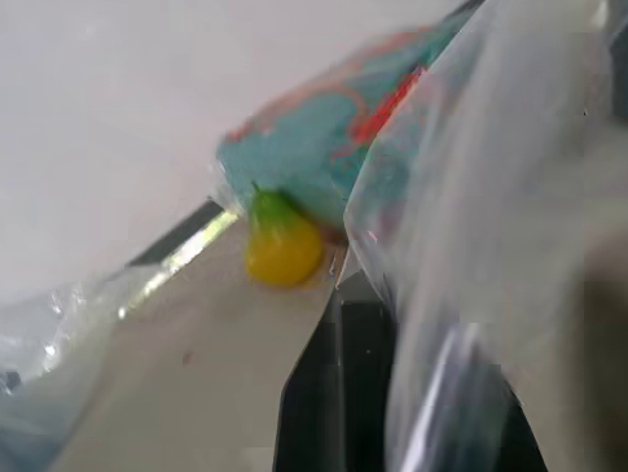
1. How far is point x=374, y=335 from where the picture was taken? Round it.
Its depth is about 7 cm.
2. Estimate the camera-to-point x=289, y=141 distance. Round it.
It's 36 cm away.
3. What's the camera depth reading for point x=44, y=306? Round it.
Around 36 cm.
